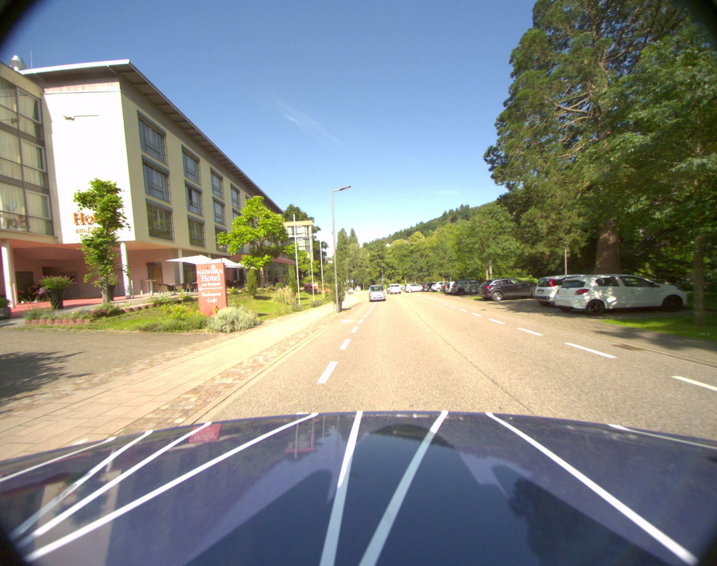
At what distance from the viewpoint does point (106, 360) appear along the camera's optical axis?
6068 mm

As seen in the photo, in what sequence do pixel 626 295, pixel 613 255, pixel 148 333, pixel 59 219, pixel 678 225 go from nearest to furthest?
1. pixel 678 225
2. pixel 148 333
3. pixel 626 295
4. pixel 59 219
5. pixel 613 255

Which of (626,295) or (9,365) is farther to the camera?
(626,295)

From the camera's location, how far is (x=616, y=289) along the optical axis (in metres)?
9.21

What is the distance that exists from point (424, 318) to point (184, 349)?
30.1 feet

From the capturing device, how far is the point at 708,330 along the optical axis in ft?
21.7

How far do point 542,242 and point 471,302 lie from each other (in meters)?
12.4

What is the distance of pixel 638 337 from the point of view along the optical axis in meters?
6.50

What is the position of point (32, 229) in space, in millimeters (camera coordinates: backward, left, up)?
(-15553, 20203, 3484)

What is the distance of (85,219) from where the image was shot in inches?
612

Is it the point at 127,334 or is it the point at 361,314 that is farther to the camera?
the point at 361,314

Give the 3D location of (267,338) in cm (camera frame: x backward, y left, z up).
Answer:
(-820, 303, -172)

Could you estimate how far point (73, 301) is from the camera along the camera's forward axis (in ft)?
55.1

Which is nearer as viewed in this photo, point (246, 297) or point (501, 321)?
point (501, 321)

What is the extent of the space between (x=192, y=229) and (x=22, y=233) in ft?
30.7

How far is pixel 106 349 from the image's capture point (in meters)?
6.96

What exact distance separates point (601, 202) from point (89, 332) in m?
16.6

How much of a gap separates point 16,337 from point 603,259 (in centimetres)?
3815

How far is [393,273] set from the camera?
232 ft

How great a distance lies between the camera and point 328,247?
67.9 m

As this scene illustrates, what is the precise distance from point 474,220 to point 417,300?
8059mm

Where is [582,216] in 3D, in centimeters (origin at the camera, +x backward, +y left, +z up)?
(-861, -761, 238)

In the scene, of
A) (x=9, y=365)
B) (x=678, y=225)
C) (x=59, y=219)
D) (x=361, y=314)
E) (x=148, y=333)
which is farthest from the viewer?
(x=59, y=219)
